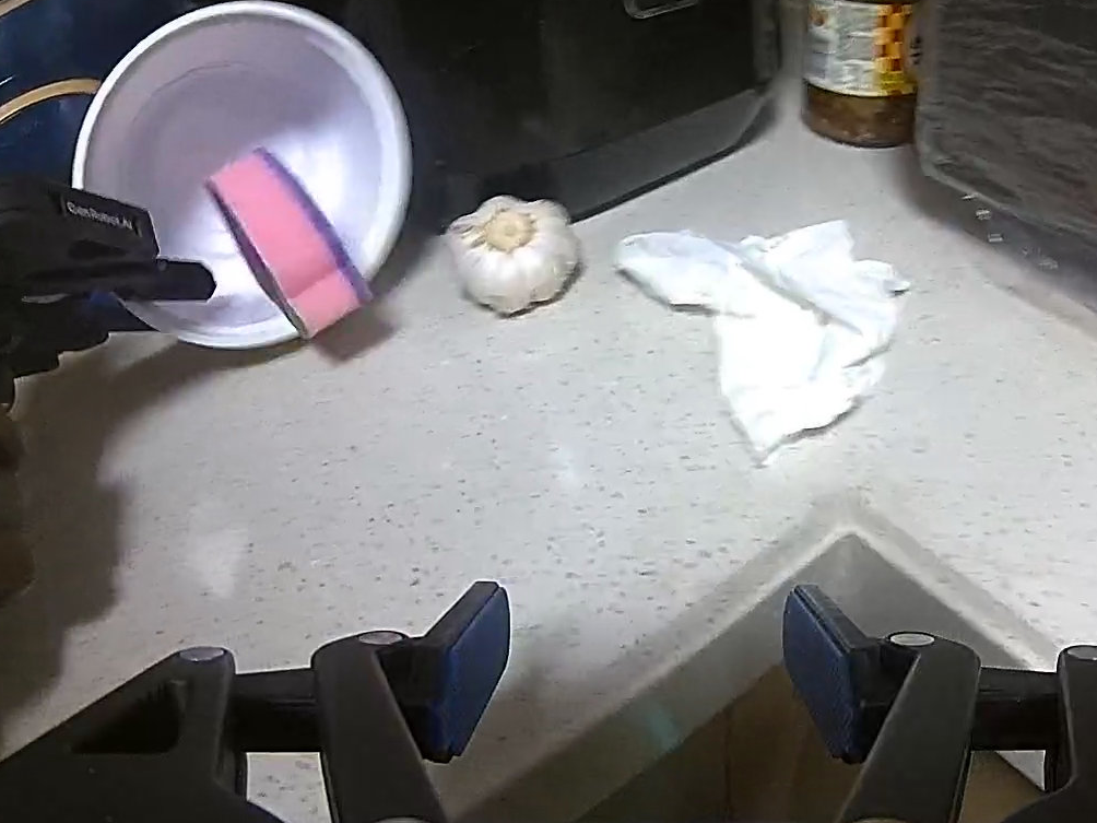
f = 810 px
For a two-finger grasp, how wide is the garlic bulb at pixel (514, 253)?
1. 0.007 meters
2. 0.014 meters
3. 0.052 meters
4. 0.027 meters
3
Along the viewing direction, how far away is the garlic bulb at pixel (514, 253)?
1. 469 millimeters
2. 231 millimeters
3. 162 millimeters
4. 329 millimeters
4
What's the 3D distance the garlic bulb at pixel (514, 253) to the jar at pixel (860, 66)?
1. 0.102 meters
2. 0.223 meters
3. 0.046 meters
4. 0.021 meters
2
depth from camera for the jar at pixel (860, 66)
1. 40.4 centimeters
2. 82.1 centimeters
1
